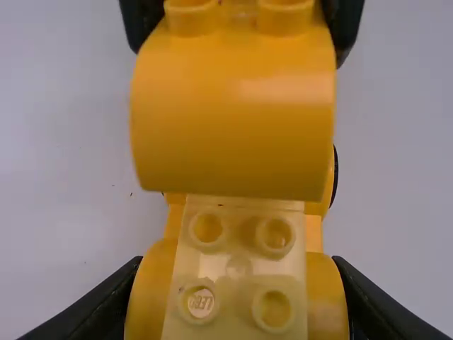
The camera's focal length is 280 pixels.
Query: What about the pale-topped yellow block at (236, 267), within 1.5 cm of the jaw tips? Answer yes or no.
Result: no
